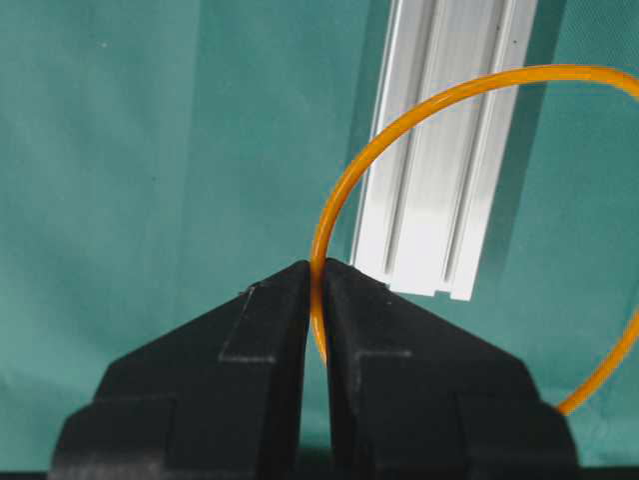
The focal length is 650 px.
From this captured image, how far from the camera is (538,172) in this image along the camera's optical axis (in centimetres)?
34.4

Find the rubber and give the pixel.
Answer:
(334, 205)

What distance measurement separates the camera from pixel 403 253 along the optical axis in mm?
329

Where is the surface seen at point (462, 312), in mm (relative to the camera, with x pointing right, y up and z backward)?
(85, -36, -376)

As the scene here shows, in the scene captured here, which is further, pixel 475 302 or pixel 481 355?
pixel 475 302

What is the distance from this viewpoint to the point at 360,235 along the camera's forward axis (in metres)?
0.326

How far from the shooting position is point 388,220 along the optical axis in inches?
12.69

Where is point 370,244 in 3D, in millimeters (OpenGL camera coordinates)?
(28, 3, -327)

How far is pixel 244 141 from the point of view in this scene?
0.333 metres

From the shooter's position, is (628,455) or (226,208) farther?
(628,455)

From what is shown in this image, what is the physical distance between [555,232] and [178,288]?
0.212 m

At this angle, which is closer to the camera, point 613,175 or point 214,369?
point 214,369

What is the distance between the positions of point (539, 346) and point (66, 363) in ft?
0.914

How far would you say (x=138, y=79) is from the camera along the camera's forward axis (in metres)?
0.317

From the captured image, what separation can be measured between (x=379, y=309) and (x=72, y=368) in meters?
0.319

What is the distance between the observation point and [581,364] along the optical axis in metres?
0.390

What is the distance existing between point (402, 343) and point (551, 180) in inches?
11.20

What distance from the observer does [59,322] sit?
368 millimetres
